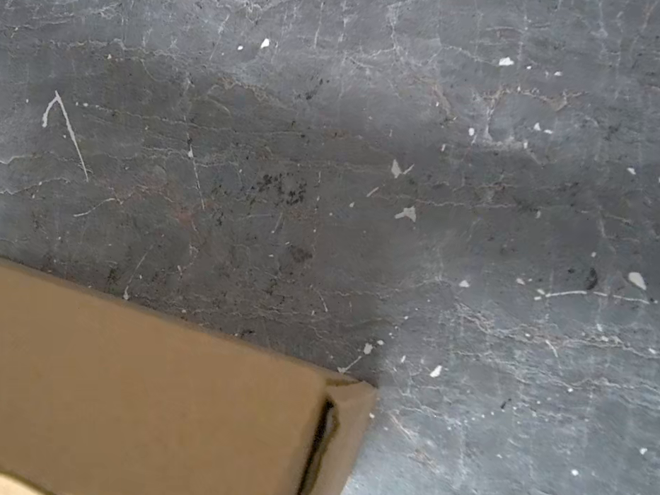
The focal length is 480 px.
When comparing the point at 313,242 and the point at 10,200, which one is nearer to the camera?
the point at 313,242

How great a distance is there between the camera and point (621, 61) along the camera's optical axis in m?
0.265

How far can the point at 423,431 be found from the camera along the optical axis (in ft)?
0.822

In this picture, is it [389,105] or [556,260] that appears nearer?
[556,260]

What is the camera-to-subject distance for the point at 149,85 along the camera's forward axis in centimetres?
31.0

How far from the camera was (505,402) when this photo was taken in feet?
0.811

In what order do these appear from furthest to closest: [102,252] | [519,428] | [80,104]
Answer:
[80,104]
[102,252]
[519,428]

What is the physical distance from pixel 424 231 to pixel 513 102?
0.256 ft

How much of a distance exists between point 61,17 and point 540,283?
351 millimetres

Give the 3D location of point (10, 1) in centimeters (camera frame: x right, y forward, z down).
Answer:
(-23.9, 34.1, -17.2)

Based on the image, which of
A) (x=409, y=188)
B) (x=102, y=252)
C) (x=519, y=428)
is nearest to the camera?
(x=519, y=428)

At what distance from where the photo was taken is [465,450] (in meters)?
0.246

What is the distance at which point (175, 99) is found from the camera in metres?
0.305

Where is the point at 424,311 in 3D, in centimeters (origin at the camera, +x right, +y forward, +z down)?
(4.8, 26.0, 3.3)

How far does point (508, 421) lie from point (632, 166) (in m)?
0.132

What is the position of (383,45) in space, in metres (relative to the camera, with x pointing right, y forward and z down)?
(0.028, 0.287, -0.107)

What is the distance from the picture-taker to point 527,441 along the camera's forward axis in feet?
0.796

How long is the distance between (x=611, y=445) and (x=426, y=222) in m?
0.132

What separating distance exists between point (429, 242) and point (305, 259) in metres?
0.068

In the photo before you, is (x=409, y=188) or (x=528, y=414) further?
(x=409, y=188)

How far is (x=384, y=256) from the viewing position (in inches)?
10.55

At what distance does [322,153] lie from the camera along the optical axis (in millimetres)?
283

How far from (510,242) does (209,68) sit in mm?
204
